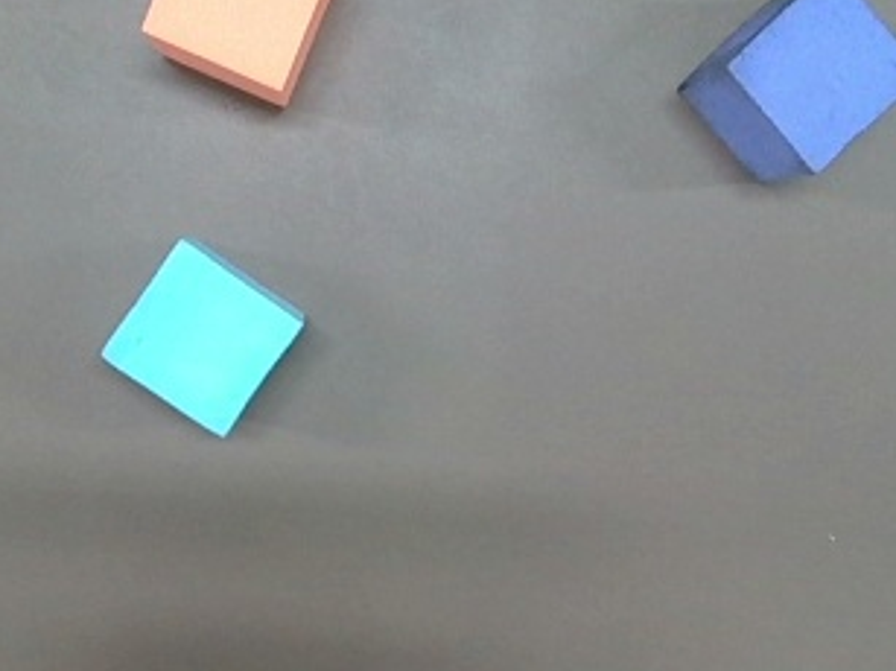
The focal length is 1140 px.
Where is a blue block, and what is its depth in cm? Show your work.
Location: (809, 74)
Edge pixels: (751, 21), (853, 137)
Size in the image = √((853 - 751)² + (137 - 21)²) = 154 px
Real size ≈ 6.3 cm
Depth = focal length · real size / size in the image = 1140 · 6.3 / 154 = 46.6 cm
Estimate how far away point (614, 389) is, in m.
0.536
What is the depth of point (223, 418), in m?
0.471
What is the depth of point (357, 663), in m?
0.555
